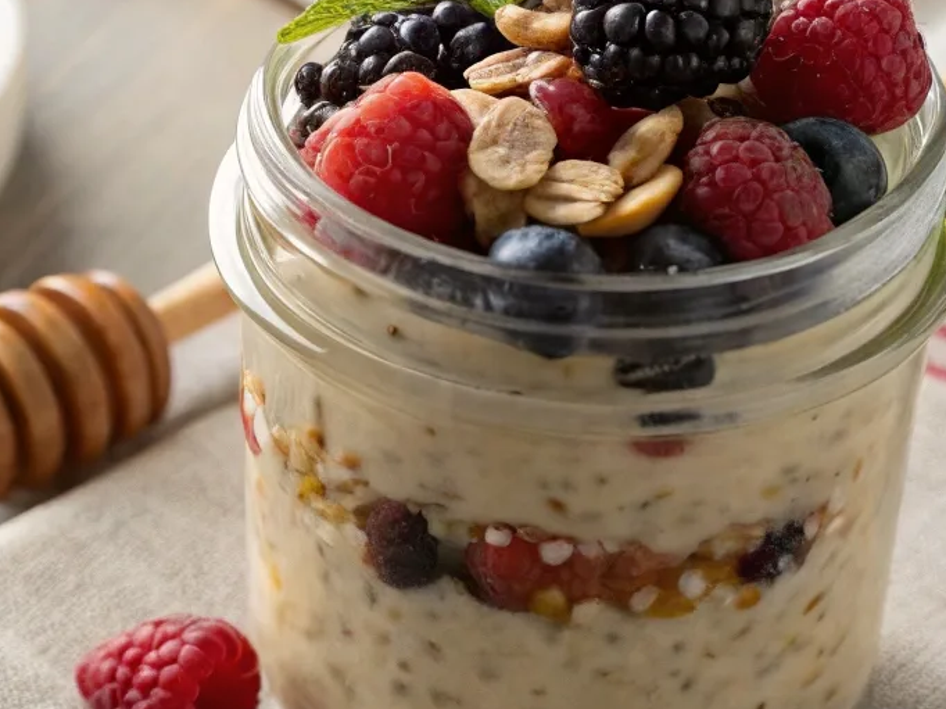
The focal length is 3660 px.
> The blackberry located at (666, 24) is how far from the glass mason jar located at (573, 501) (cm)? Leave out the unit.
6.2
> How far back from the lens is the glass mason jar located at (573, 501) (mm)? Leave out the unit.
464
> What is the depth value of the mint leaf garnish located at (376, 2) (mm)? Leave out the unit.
485
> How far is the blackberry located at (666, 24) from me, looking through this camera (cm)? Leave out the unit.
44.8
